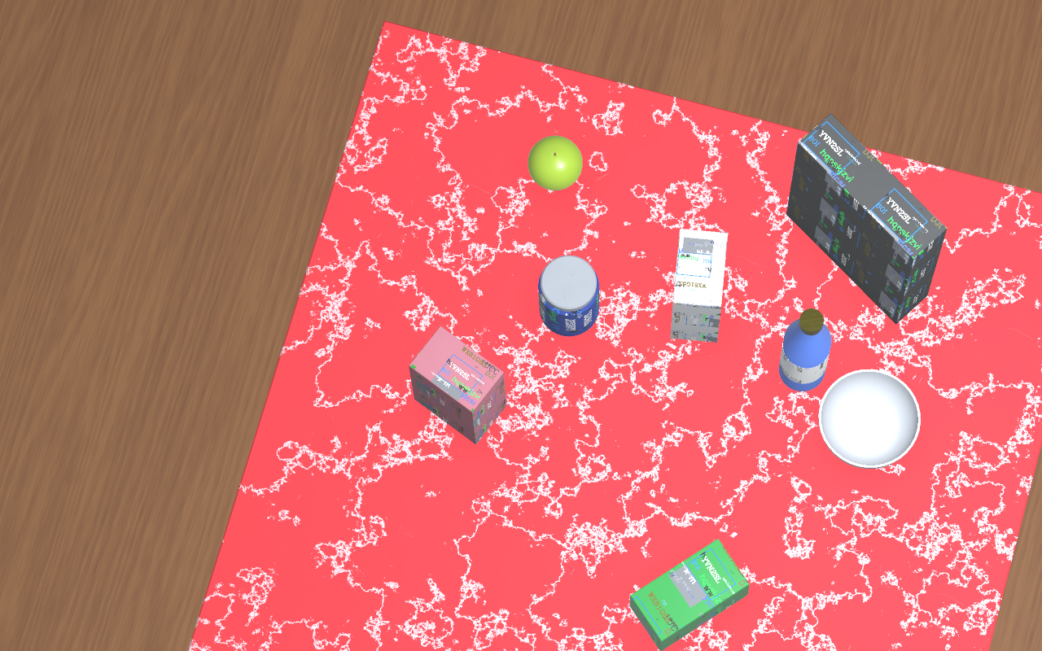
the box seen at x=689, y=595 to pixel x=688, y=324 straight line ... 1 ft
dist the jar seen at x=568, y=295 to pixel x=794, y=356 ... 1 ft
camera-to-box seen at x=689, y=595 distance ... 16 ft
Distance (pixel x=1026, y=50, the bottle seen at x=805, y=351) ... 5 ft
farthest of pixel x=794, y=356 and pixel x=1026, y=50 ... pixel x=1026, y=50
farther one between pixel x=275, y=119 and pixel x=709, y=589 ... pixel x=275, y=119
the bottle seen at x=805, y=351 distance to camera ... 16 ft
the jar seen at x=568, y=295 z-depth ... 16 ft
